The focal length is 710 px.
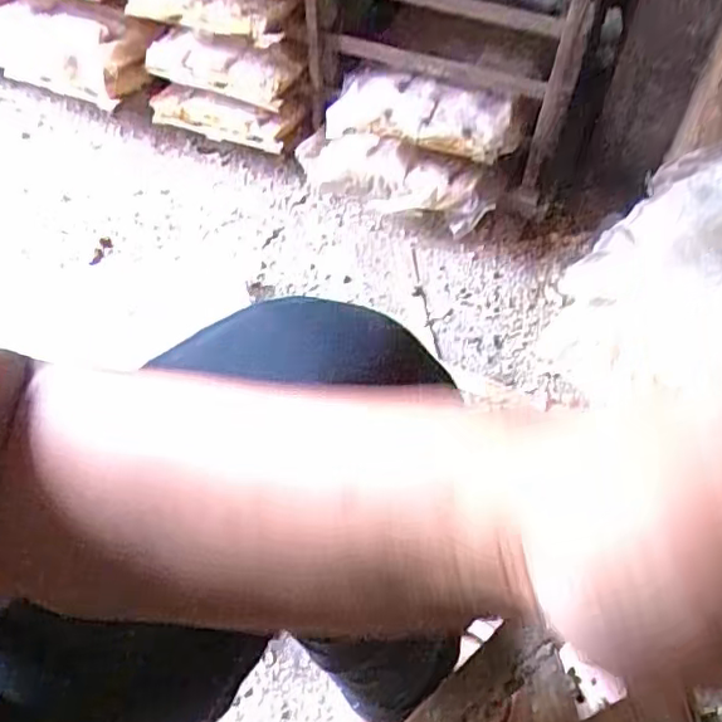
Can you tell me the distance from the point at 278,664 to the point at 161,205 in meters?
0.744

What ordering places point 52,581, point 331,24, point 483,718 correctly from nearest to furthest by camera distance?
point 52,581 < point 483,718 < point 331,24

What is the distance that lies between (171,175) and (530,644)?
1094 mm

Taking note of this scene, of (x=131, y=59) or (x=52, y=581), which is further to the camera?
(x=131, y=59)

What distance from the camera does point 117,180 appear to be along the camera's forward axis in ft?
3.918

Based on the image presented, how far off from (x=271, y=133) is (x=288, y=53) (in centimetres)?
14.6

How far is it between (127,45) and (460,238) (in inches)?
23.80

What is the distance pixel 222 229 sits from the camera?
112.5cm

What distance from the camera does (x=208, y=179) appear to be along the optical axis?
1.204m

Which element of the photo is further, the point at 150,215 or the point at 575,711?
the point at 150,215

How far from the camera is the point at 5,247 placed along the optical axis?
3.557ft

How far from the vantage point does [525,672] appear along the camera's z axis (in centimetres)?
30.1

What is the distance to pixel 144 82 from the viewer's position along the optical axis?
1144mm

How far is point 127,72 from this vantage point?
1145 millimetres

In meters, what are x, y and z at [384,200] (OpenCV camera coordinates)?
(0.034, -0.237, 1.047)

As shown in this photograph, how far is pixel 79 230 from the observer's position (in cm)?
110.0

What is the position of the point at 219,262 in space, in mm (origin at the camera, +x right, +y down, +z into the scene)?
(-226, -158, 1134)

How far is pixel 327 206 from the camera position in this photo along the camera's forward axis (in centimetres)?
111.0

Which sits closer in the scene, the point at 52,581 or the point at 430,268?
the point at 52,581

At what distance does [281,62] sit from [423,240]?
0.324 m

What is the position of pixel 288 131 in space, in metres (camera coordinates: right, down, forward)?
(-0.112, -0.355, 1.096)

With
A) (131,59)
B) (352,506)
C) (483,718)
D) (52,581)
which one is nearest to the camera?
(352,506)

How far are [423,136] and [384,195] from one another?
0.129 metres
